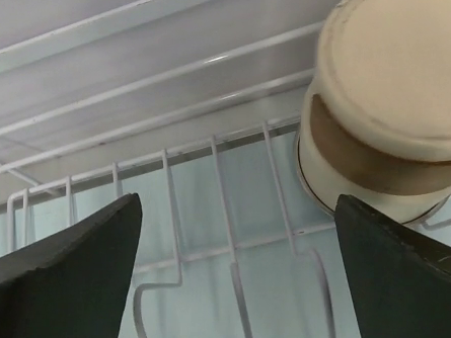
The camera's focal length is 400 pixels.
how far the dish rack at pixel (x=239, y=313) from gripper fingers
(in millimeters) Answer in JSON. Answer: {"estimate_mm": 68}
